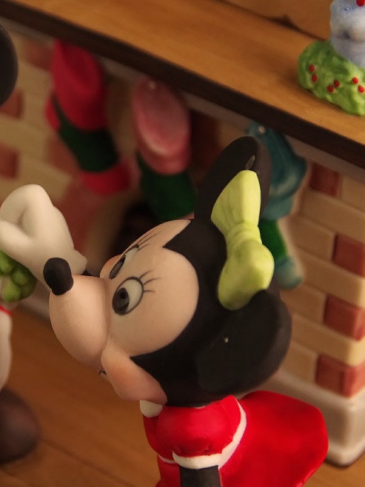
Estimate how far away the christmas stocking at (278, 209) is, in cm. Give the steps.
Endpoints: (268, 127), (288, 289)
Physical size ≈ 3.5 cm
Size in the image = sqrt((288 - 268)^2 + (289 - 127)^2) = 163 px
Focal length ≈ 2530 px
Depth = focal length * physical size / size in the image = 2530 * 3.5 / 163 = 54.3 cm
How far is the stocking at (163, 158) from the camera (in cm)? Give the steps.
Endpoints: (147, 77), (162, 221)
Physical size ≈ 3.2 cm
Size in the image = sqrt((162 - 147)^2 + (221 - 77)^2) = 145 px
Depth = focal length * physical size / size in the image = 2530 * 3.2 / 145 = 55.8 cm
